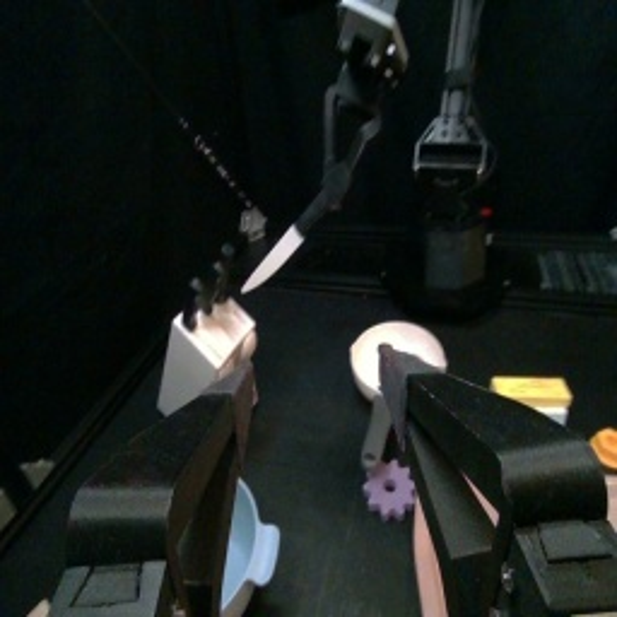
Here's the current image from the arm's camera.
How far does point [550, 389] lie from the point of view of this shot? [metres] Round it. 0.44 metres
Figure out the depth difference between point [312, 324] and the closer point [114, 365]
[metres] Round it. 0.09 metres
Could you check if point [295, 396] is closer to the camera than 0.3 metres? no
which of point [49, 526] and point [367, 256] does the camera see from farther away point [367, 256]
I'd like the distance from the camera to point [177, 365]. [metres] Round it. 0.46 metres
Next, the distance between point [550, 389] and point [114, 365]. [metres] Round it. 0.58 metres
